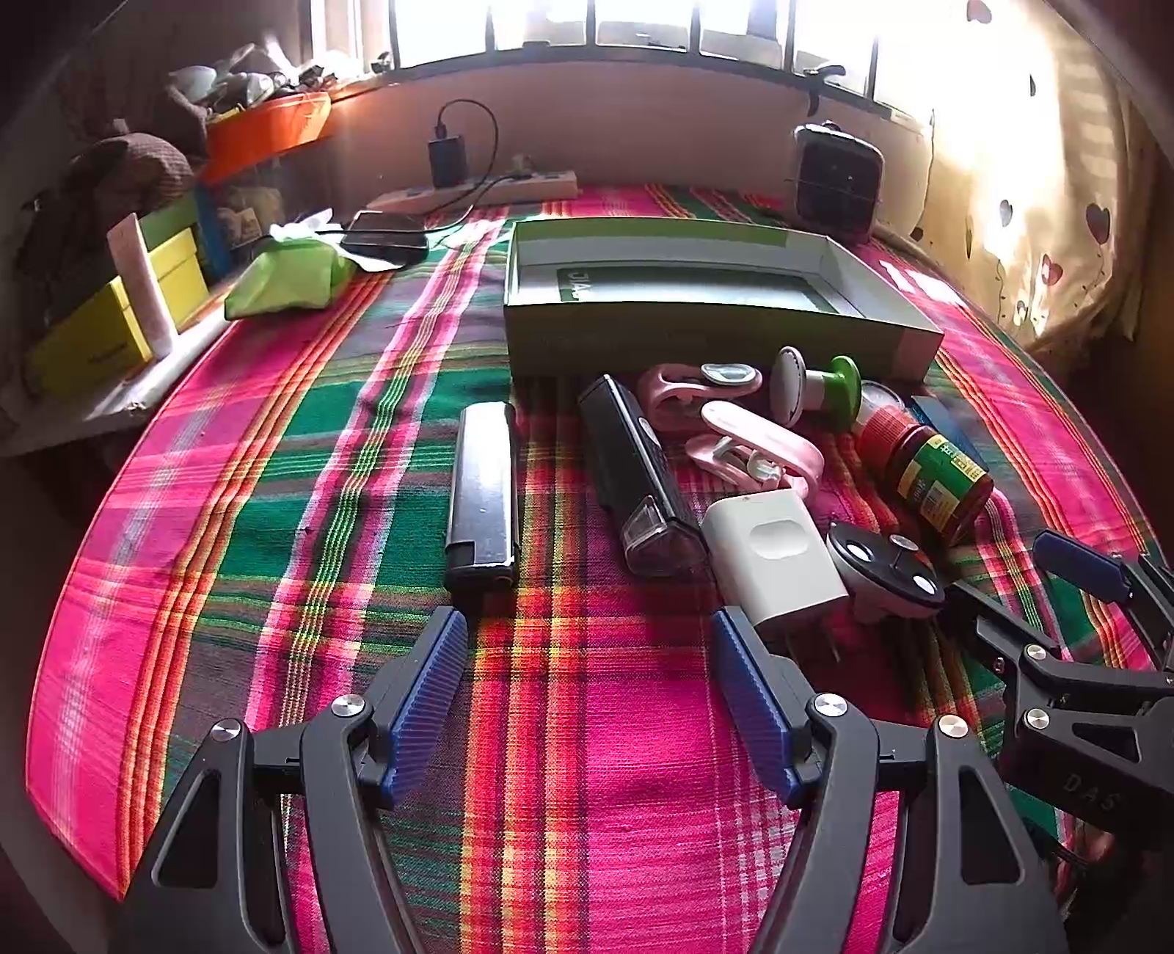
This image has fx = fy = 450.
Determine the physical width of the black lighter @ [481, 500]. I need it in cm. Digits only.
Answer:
2.2
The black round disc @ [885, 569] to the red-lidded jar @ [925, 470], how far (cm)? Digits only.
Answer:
5.1
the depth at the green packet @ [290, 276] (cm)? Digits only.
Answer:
24.1
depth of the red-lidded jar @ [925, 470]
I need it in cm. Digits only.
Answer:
13.0
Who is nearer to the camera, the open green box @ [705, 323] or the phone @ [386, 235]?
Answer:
open green box
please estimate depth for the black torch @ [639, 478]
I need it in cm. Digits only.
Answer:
12.7
